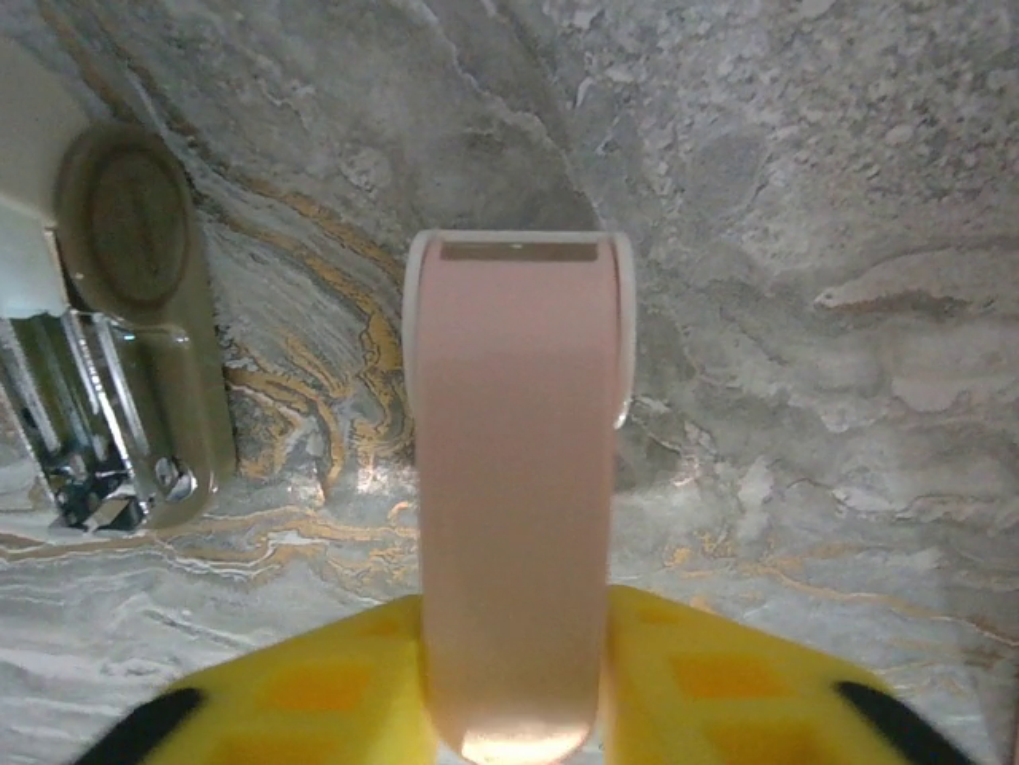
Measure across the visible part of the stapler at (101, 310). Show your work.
Actual span: about 6.0 cm
Edges: (68, 93), (134, 528)
Span in the image = sqrt((134 - 68)^2 + (528 - 93)^2) = 440 px
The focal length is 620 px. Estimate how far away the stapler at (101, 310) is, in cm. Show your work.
Distance from the camera = focal length * actual span / span in the image = 620 * 6.0 / 440 = 8.5 cm
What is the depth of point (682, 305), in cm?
9.5
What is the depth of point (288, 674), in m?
0.07
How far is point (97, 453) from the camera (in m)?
0.09
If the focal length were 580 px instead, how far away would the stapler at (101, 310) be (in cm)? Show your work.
Distance from the camera = focal length * actual span / span in the image = 580 * 6.0 / 440 = 7.9 cm
